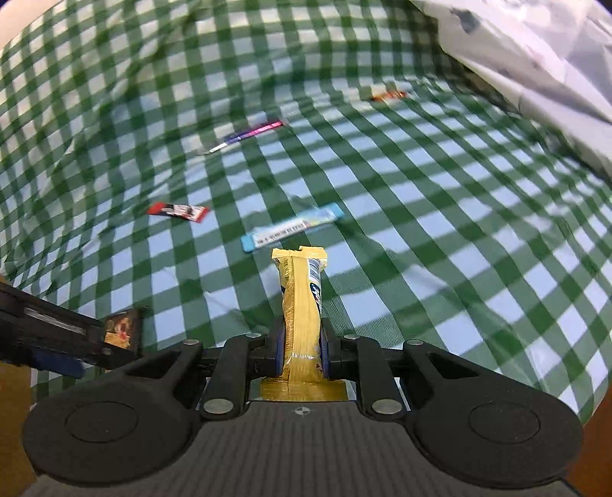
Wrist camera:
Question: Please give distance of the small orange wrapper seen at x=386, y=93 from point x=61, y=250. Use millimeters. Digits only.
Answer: 647

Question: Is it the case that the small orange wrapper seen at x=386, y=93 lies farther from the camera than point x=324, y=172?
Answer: yes

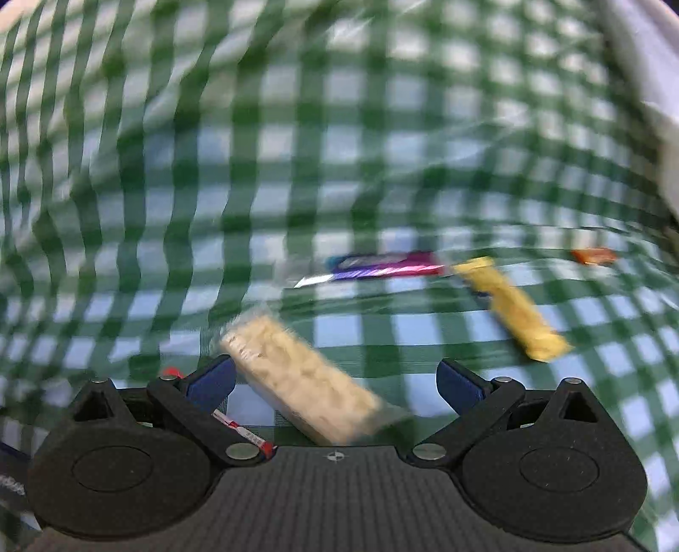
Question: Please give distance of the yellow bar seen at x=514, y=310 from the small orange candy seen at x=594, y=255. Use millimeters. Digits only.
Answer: 177

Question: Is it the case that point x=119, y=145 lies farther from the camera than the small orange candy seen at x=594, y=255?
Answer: no

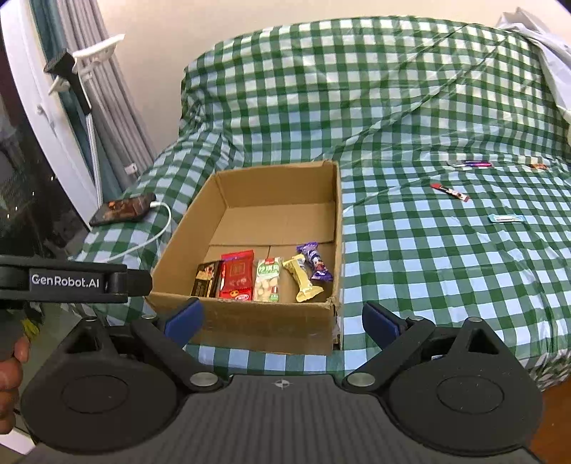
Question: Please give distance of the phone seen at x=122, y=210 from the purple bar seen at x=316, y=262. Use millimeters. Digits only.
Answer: 389

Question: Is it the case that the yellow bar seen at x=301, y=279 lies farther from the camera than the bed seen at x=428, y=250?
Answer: no

